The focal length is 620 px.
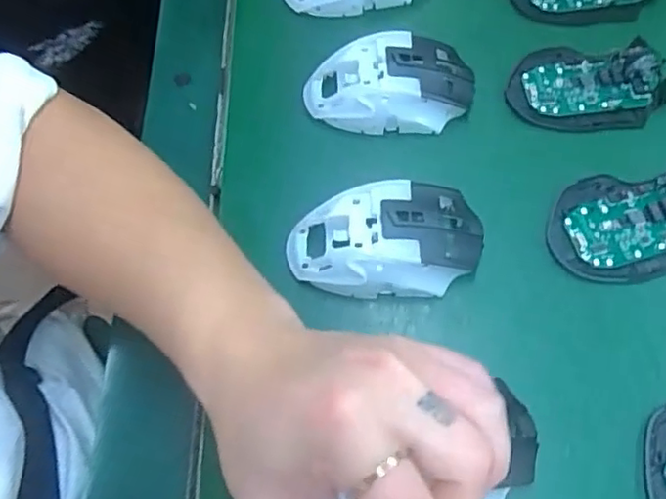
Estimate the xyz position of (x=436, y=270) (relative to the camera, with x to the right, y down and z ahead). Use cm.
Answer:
(6.2, 1.2, 36.4)

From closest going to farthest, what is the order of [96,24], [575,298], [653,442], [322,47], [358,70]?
[653,442]
[575,298]
[358,70]
[322,47]
[96,24]

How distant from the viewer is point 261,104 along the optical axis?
0.538 m

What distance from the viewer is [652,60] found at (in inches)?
16.13

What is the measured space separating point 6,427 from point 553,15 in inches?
17.67

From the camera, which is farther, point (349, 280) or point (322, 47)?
point (322, 47)

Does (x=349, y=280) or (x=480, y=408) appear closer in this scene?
(x=480, y=408)

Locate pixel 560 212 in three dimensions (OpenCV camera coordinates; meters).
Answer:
(0.149, -0.024, 0.391)

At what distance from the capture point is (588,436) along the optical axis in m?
0.338

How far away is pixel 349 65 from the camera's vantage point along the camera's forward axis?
42.8cm

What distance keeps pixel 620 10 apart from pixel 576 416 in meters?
0.318

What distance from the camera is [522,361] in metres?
0.361

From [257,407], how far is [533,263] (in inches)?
8.23

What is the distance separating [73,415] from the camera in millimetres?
441

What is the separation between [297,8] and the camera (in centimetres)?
48.2

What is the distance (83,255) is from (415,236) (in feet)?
0.582

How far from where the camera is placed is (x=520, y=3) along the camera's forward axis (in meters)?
0.475

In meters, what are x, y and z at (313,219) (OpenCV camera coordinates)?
(-0.011, -0.019, 0.388)

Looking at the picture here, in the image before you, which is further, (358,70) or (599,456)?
(358,70)

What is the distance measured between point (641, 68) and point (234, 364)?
0.345 metres

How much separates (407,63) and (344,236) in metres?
0.132

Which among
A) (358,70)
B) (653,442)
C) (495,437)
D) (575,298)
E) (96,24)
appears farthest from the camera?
(96,24)

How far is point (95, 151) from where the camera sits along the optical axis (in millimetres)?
354
